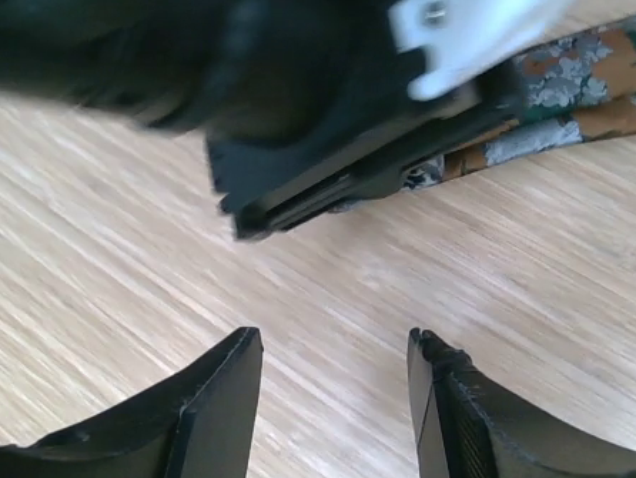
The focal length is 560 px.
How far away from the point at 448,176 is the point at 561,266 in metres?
0.062

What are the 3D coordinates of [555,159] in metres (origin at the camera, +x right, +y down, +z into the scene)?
(0.104, -0.035, 0.242)

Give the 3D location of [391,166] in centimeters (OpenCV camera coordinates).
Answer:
(2.2, -2.1, 16.6)

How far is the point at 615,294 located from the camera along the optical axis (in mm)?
224

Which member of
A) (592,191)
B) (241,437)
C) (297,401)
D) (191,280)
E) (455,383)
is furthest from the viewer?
(191,280)

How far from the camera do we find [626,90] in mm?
227

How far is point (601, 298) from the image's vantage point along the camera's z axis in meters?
0.226

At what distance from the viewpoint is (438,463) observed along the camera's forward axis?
0.108m

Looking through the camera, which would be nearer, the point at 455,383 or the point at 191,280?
the point at 455,383

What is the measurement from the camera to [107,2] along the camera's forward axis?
10.1 centimetres

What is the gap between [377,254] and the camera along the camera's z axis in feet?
0.846

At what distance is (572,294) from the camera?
0.229 m

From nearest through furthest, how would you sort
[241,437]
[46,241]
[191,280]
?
[241,437] < [191,280] < [46,241]

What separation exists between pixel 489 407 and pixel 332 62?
8.9 cm

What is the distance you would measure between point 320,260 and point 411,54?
14.7 cm

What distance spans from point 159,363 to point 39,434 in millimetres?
81

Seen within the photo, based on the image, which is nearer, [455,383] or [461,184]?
[455,383]

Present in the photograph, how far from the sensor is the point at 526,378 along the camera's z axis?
0.228 metres

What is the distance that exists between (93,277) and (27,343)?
54mm

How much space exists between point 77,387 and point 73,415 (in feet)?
0.049

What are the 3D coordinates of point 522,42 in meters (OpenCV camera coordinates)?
(0.043, -0.041, 0.118)

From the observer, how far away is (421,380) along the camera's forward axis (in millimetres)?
134

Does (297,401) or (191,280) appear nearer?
(297,401)
